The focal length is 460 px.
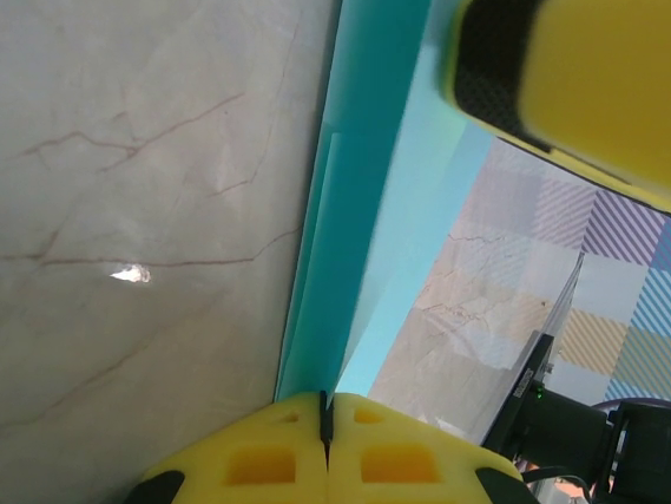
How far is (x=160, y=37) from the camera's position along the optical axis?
0.048m

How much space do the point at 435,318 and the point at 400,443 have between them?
8.8cm

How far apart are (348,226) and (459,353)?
13.7cm

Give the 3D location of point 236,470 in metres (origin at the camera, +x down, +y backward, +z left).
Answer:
(0.033, -0.069, 0.015)

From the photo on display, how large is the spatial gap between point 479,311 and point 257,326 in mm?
150

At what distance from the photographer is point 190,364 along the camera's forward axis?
0.065 m

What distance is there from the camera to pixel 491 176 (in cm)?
16.4

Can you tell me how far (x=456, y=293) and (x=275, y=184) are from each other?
0.114 meters

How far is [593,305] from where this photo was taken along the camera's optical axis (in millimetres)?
641

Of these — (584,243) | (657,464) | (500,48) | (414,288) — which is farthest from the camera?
(584,243)

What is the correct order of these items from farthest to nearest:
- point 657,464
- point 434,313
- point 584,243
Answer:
point 584,243
point 657,464
point 434,313

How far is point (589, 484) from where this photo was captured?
0.354m

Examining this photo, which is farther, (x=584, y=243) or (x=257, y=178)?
(x=584, y=243)

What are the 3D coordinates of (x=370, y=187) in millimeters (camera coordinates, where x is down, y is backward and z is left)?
(-10, -74, -6)

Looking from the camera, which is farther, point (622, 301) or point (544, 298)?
point (622, 301)

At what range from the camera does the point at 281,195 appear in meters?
0.071

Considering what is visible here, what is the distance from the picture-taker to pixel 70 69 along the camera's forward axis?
4.1 cm

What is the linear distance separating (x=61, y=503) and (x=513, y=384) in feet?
1.237

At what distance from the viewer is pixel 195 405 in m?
0.068

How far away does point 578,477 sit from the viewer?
1.177ft

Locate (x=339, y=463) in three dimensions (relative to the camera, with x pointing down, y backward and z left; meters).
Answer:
(0.029, -0.065, 0.000)

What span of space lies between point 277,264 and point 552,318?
0.485 meters

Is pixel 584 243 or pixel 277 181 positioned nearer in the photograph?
pixel 277 181
